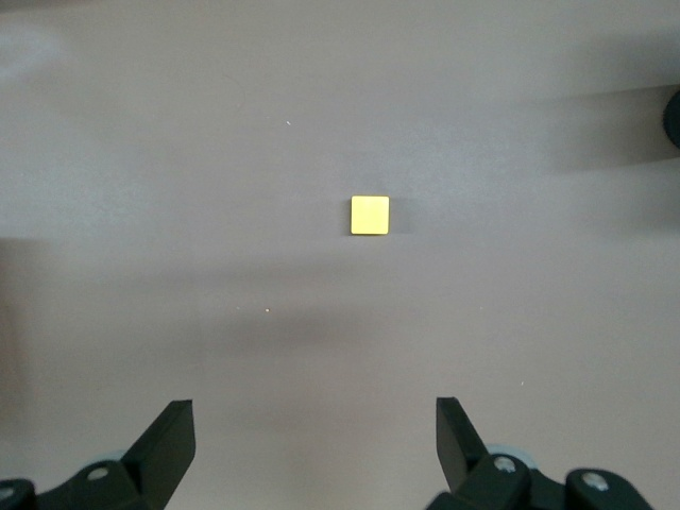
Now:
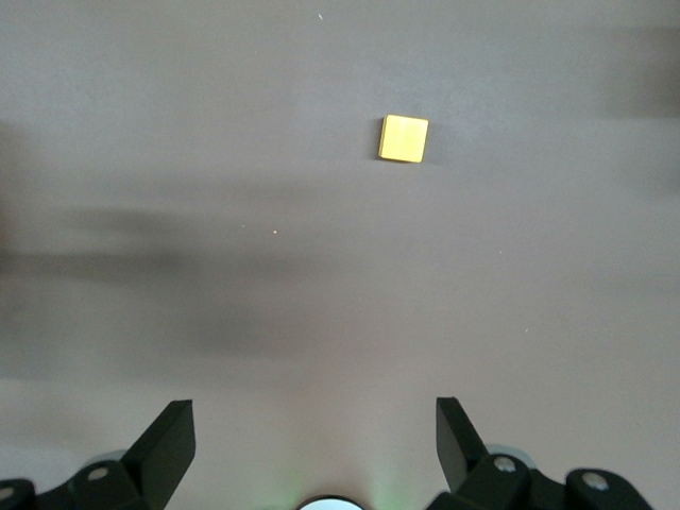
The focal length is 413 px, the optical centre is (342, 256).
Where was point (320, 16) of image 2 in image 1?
[288, 122]
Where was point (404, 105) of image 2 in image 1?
[369, 185]
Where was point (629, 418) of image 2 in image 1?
[653, 469]
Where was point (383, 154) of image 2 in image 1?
[353, 230]
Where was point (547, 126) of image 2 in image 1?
[502, 188]
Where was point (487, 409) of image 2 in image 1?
hidden
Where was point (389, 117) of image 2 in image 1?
[354, 198]
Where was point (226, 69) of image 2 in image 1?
[214, 174]
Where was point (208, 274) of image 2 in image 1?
[210, 355]
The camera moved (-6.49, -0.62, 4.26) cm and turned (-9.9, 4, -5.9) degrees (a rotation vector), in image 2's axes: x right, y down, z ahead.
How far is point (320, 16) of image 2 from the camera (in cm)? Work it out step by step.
Same point in image 1: (288, 122)
Lens distortion: small
Corrected for the turn = (288, 122) rotated by (9.9, -4, 5.9) degrees = (272, 29)
Disparity in x = 272 - 320 = -48 px
Pixels from centre = 272 - 342 = -70 px
Depth = (focal length * move right - pixels from centre * move ahead) / disparity = (413 * (-6.49) - (-70) * 4.26) / (-48) = (-2680.37 - (-298.2)) / (-48) = -2382.17 / (-48) = 49.6 cm
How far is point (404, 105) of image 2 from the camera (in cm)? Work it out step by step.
Same point in image 1: (369, 185)
Lens distortion: small
Corrected for the turn = (369, 185) rotated by (9.9, -4, 5.9) degrees = (352, 111)
Disparity in x = 352 - 404 = -52 px
Pixels from centre = 352 - 342 = 10 px
Depth = (focal length * move right - pixels from centre * move ahead) / disparity = (413 * (-6.49) - 10 * 4.26) / (-52) = (-2680.37 - 42.6) / (-52) = -2722.97 / (-52) = 52.4 cm
